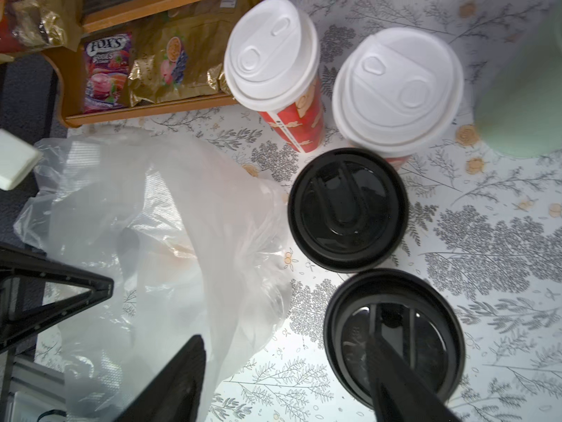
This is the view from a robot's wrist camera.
Per the end effector's camera, does it need to go up or down to point at the white lid at (271,60)?
Answer: up
Which way should I jog the tool to line it up with the black lid at (421,330), left or right?
Answer: right
State whether the white lid at (271,60) appears left or right of the gripper.
Answer: left
Along the approach vector, what's the offset from the TCP to the black lid at (421,330) in cm?
Answer: 3.9
How far ahead of your fingertips is the white lid at (271,60), counting only the way the gripper faces in cm?
Answer: 17.1
